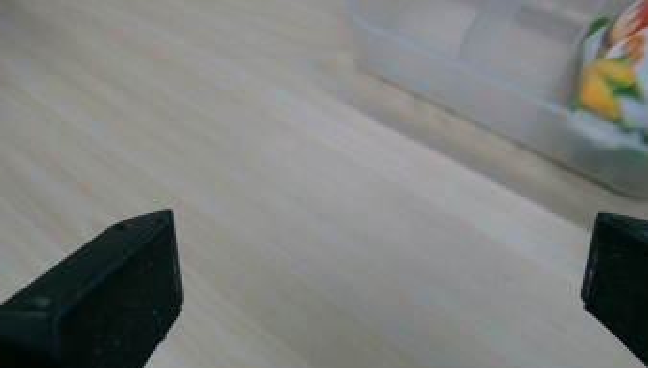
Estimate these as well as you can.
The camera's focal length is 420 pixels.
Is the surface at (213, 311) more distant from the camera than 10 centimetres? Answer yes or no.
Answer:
Yes.
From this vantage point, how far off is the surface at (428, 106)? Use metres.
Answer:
About 0.282 metres.
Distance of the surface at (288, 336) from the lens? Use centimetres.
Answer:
About 22.1 centimetres.
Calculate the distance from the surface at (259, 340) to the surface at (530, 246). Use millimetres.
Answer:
About 159 millimetres.
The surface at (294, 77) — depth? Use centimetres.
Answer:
About 30.6 centimetres.
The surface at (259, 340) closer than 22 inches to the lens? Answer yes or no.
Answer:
Yes.
